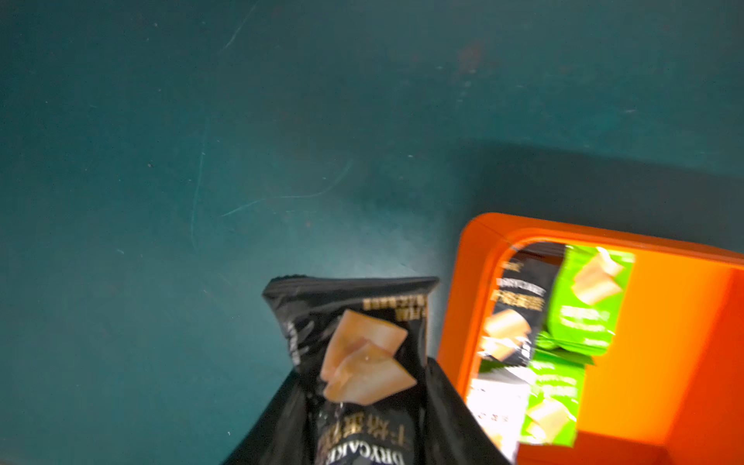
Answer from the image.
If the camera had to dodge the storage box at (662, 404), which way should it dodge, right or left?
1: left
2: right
1: left
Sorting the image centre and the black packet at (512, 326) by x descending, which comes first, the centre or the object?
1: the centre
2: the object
2: the object
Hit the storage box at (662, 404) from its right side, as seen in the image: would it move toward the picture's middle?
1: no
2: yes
2: yes
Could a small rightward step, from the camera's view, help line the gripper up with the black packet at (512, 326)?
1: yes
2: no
1: yes
